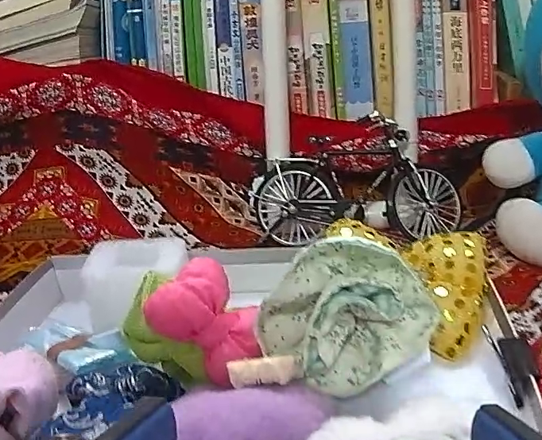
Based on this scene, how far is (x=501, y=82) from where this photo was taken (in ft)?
1.587

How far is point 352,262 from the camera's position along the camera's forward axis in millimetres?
257

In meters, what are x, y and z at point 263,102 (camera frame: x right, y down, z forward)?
(-0.008, -0.107, 0.537)

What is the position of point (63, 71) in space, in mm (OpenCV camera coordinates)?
(-181, -131, 485)

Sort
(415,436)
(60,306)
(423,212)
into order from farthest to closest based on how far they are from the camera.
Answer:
1. (423,212)
2. (60,306)
3. (415,436)

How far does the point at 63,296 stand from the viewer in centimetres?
41.4

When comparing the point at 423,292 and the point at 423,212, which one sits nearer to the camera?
the point at 423,292

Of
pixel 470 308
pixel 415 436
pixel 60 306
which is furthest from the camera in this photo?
pixel 60 306

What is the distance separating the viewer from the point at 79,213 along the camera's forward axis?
1.695 feet

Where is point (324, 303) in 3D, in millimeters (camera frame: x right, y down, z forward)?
(23, 36, 255)

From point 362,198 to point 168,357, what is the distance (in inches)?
9.66

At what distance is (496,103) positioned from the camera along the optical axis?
47.6 cm

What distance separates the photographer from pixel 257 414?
8.75 inches

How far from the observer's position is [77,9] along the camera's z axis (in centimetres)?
47.4

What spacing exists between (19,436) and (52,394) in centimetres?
2.8

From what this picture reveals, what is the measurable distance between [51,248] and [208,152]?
0.165 m

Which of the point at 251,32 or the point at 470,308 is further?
the point at 251,32

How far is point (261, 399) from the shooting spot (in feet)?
0.754

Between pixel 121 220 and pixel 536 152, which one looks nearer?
pixel 536 152

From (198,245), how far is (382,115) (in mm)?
208

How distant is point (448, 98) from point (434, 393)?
0.309 meters

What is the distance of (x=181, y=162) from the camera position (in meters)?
0.532

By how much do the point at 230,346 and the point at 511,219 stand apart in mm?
256
